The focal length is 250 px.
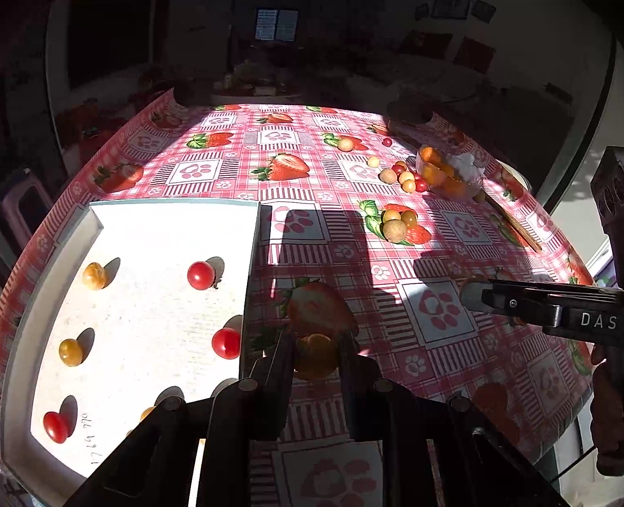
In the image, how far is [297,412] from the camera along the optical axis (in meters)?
0.14

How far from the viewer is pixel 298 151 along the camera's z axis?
0.39 m

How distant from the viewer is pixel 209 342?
6.30 inches

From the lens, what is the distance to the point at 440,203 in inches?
13.68

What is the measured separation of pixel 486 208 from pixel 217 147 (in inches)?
18.96

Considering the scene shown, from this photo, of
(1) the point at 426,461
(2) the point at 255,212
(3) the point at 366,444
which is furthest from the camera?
(2) the point at 255,212

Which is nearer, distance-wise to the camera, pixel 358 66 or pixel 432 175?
pixel 432 175

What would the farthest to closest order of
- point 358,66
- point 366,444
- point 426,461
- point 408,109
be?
point 358,66
point 408,109
point 366,444
point 426,461

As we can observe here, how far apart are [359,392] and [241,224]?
19.8 centimetres

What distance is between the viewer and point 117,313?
15.8cm

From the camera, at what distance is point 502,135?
1118mm

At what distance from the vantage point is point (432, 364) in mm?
172

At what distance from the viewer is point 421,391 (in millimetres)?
155

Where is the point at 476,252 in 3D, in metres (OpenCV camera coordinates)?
(0.213, -0.004, 0.279)

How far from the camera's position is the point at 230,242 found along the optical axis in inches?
9.01

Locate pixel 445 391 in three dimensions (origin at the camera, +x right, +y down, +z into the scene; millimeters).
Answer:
(104, 106, 155)

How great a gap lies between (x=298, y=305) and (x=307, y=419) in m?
0.09

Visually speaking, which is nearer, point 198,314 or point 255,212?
point 198,314

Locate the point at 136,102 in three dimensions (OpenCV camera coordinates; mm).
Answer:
(-1972, -1755, 1955)

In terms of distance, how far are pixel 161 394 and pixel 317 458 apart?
0.361ft

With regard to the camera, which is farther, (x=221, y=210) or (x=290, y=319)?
(x=221, y=210)

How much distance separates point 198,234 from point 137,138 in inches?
12.25

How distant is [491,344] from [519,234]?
282 mm
